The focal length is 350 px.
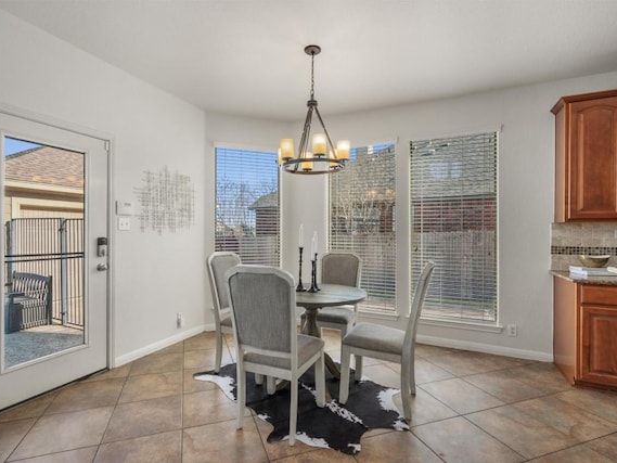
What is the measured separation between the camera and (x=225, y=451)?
1.99 m

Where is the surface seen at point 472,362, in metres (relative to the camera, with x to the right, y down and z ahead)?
(1.58, 1.27, 3.44)

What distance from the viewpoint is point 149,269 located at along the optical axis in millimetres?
3555

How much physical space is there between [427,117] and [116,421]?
4.04 metres

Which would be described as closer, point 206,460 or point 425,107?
point 206,460

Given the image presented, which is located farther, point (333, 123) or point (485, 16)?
point (333, 123)

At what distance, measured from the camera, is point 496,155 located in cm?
374

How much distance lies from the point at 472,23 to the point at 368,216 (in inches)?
88.4

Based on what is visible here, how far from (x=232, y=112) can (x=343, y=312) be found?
2.76 meters

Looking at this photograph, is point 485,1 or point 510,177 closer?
point 485,1

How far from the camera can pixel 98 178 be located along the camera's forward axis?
302 cm

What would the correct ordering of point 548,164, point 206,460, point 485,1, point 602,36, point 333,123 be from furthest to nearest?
point 333,123 → point 548,164 → point 602,36 → point 485,1 → point 206,460

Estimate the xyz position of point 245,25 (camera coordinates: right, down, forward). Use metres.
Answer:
(-0.46, -1.48, 2.51)

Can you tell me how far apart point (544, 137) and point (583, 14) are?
130 cm

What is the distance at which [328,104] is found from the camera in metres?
4.09

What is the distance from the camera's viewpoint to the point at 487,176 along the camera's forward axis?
378 centimetres

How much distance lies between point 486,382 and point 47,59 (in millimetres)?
4342

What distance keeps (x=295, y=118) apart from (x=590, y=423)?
13.3 feet

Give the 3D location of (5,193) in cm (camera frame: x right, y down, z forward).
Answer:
(-210, -26, 235)

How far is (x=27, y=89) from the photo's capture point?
2.46 meters

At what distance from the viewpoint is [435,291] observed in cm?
399

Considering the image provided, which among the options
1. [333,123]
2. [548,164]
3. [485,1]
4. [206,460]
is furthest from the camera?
[333,123]

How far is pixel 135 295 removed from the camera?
3.39 metres
